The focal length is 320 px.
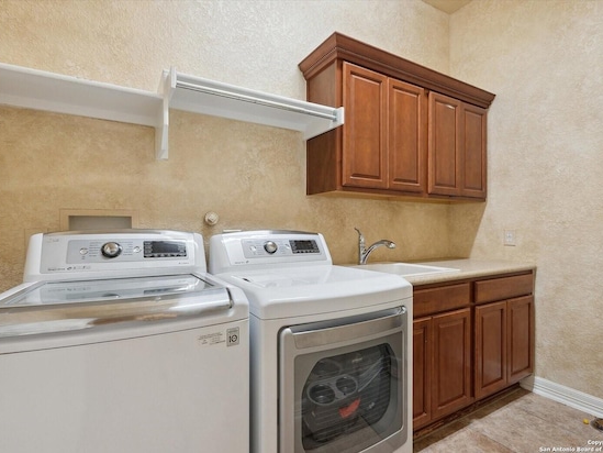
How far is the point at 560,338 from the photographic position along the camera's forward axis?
2.28m

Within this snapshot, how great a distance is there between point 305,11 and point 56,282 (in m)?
2.10

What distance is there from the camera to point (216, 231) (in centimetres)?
176

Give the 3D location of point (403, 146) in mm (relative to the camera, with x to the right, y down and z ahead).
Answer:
(658, -518, 2141)

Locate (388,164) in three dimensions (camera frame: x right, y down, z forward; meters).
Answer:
(0.54, -0.39, 2.06)

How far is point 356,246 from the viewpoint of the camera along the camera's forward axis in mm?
2315

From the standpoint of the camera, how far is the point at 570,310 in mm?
2231

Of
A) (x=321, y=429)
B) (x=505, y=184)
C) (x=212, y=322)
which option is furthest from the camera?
(x=505, y=184)

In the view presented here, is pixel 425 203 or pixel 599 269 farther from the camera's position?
pixel 425 203

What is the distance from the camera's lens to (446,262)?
2.49m

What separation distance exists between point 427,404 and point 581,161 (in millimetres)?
1822

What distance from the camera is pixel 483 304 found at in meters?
2.02

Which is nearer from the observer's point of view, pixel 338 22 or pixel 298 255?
pixel 298 255

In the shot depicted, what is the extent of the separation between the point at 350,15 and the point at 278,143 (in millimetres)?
1159

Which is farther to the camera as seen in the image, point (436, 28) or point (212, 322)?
point (436, 28)

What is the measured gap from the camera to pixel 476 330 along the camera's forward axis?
1.95m

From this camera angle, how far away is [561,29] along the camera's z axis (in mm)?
2284

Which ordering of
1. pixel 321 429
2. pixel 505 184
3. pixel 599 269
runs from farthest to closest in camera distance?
pixel 505 184
pixel 599 269
pixel 321 429

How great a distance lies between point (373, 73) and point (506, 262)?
1694 millimetres

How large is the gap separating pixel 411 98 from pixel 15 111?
7.07 feet

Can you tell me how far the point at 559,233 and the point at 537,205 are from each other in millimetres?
236

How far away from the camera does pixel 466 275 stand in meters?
1.88

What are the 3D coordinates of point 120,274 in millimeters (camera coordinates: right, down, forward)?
(-704, 185, 1205)
